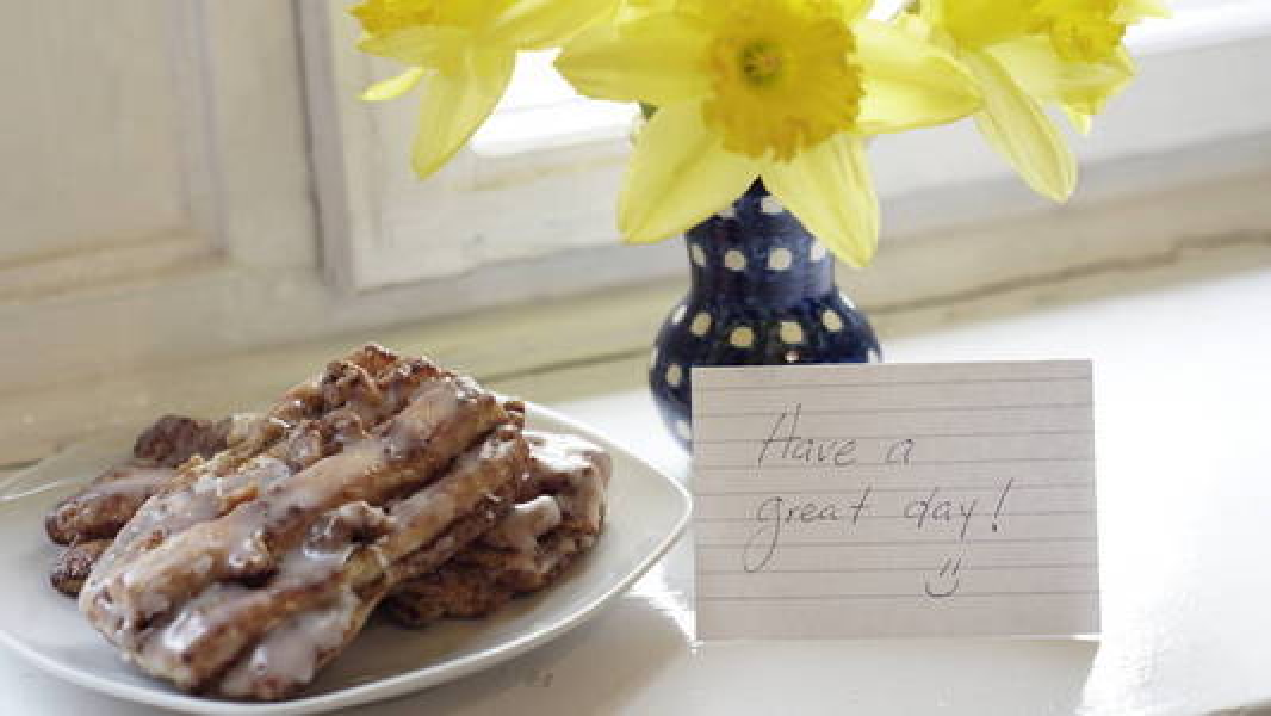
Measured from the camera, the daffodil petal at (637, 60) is 0.841 metres away.
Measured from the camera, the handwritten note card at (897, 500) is 0.893 metres away.
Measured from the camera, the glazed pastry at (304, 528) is 0.837 metres away.
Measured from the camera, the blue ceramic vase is 0.962 metres away.
